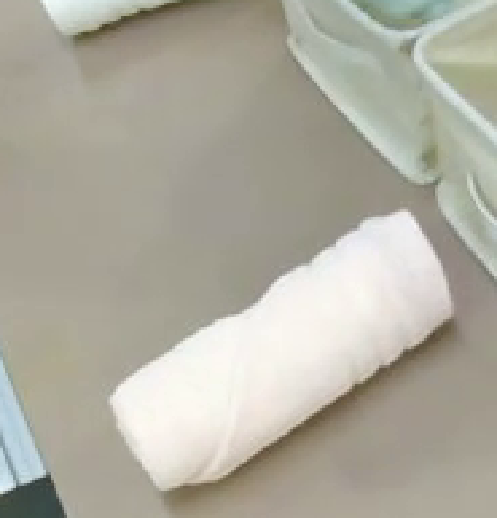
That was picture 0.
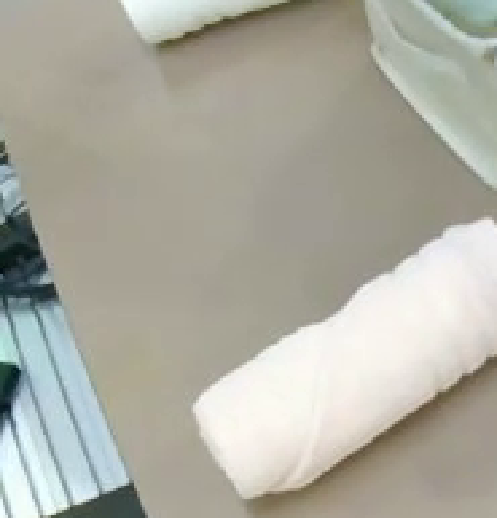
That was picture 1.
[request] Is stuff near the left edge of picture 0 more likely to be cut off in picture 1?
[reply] No
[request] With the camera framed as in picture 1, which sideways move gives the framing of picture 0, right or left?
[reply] Right
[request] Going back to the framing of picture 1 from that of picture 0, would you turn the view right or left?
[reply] Left
